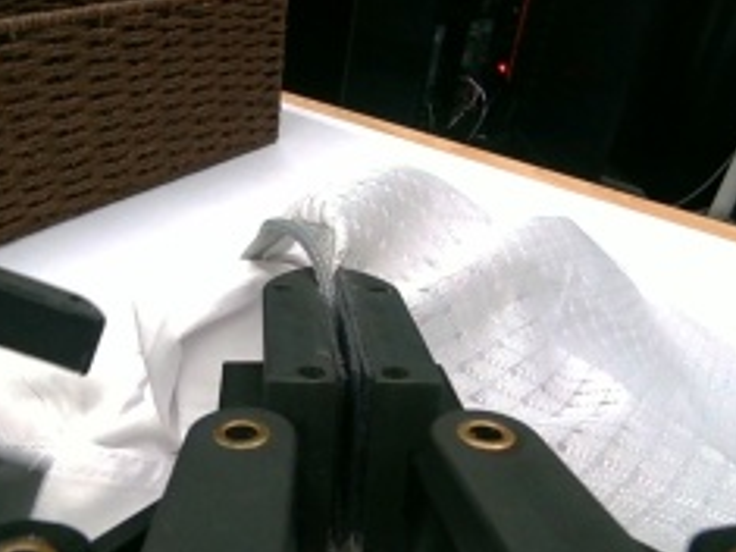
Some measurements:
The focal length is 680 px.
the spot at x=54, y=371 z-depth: 26cm
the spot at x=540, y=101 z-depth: 178cm
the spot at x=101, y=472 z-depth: 23cm
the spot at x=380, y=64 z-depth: 159cm
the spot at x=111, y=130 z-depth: 40cm
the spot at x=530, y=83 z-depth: 180cm
